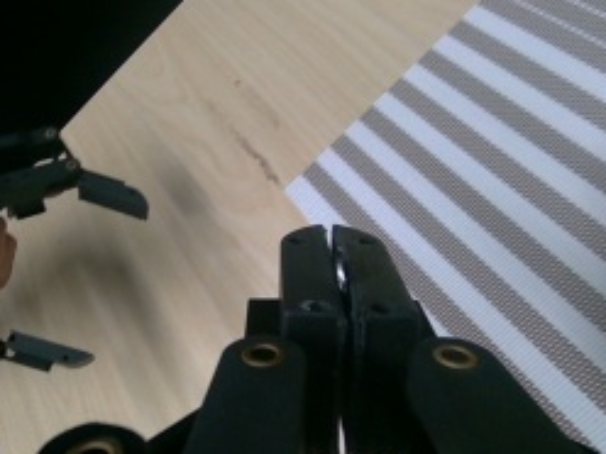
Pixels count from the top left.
Work out how far the surface at 226,169 is from the surface at 62,247. Measure in meters. Round it. Use a full sentence.
Answer: A straight line from the surface at 226,169 to the surface at 62,247 would be 0.15 meters long.
Is the surface at 243,42 or is the surface at 421,369 the farther one from the camera? Use a full sentence.
Answer: Of the two, the surface at 243,42 and the surface at 421,369, the farther is the surface at 243,42.
i need the depth for the surface at 62,247
Measure in meters. Round it. Use a full sentence.
Answer: Along the camera's viewing axis, the surface at 62,247 is 0.39 meters out.
